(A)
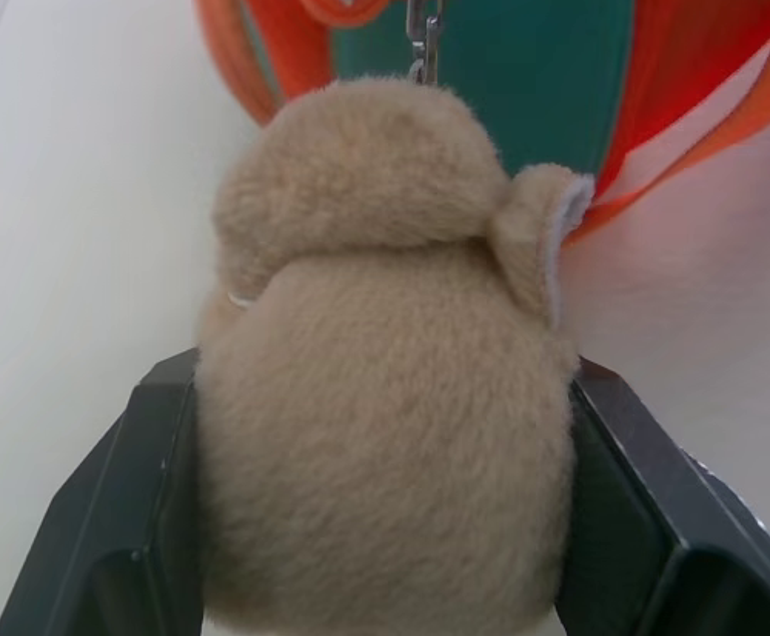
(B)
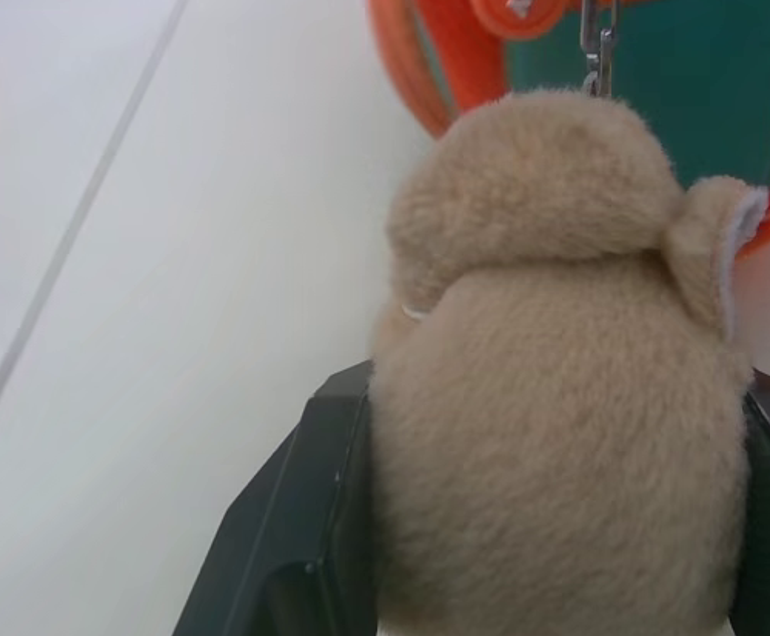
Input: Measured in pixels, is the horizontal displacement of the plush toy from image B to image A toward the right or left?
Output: left
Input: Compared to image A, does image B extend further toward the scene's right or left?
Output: left
